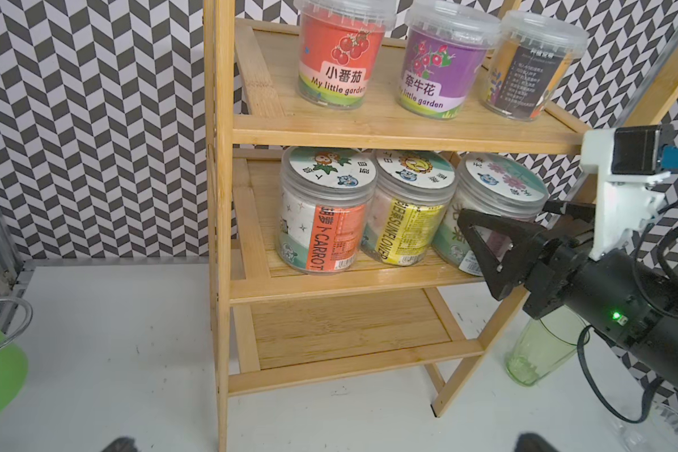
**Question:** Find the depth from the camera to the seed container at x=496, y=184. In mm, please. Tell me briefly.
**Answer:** Somewhere near 353mm.

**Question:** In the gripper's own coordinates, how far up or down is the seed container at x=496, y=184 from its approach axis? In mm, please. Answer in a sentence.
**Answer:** Move the gripper 37mm down.

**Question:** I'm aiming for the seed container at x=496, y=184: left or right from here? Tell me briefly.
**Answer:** Should be right.

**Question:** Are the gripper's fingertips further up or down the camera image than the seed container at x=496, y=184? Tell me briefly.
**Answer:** The gripper's fingertips are further down in the camera image.

